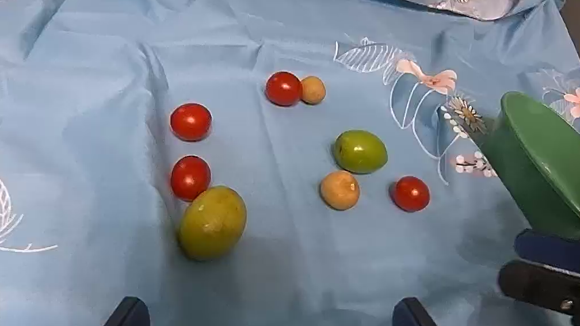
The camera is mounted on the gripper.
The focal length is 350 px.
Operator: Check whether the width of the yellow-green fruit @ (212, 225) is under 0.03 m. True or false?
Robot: False
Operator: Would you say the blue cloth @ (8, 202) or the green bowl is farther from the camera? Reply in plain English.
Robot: For the blue cloth @ (8, 202) versus the green bowl, the deeper object is the green bowl.
